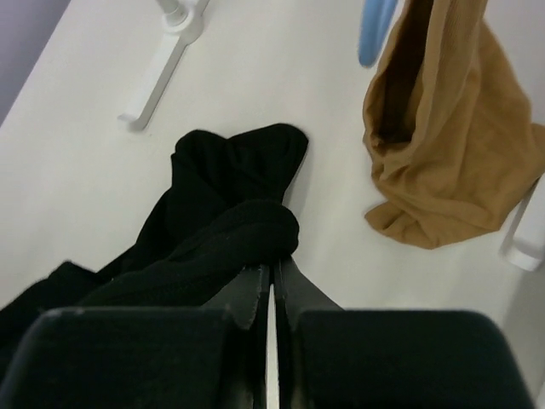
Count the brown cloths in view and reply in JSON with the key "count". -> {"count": 1}
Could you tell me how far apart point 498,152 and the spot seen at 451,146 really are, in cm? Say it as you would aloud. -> four centimetres
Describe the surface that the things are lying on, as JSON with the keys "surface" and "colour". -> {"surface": "flat, smooth tabletop", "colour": "white"}
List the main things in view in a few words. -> black cloth, brown cloth, white stands, blue object, black gripper
